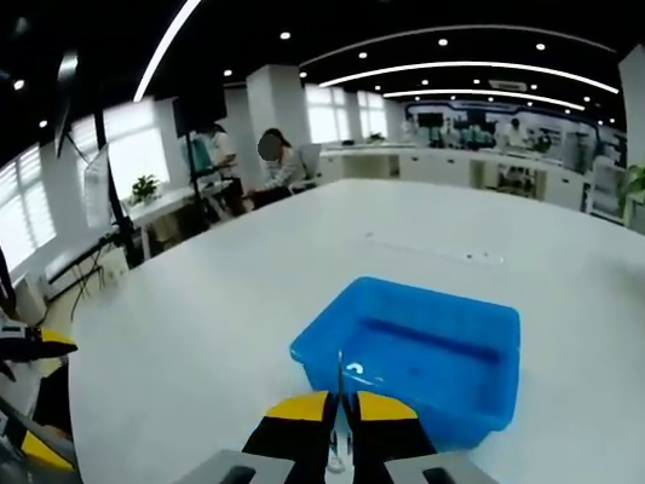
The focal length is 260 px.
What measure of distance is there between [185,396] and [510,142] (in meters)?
5.577

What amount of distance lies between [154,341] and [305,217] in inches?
18.79

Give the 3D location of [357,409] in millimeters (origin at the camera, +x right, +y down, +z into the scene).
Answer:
(12, 61, 79)

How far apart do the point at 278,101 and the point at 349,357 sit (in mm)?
4352

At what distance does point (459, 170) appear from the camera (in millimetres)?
2156

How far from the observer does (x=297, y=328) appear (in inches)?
10.97

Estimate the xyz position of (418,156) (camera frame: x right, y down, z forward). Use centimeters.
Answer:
(96.7, -90.4, 242.1)

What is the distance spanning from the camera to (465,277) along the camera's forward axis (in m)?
0.317

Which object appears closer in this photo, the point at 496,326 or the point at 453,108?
the point at 496,326

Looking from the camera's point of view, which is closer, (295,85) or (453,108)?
(295,85)

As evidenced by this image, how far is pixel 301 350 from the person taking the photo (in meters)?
0.182

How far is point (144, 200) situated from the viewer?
2.495 m

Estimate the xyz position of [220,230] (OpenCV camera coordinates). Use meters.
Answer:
(-0.291, -0.037, 0.694)

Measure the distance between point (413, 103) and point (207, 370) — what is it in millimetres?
6589

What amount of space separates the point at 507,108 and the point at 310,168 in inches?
190.69

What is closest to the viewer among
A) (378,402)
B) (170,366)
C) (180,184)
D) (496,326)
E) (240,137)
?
(378,402)

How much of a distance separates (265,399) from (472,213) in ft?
1.956

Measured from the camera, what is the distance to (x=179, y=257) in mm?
562

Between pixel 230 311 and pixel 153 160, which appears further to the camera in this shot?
pixel 153 160

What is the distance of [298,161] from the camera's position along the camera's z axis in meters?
2.200

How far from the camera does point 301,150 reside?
2.223m

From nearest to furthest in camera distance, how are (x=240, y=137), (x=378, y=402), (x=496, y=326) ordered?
(x=378, y=402), (x=496, y=326), (x=240, y=137)

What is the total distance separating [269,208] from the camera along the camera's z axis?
2.739 feet
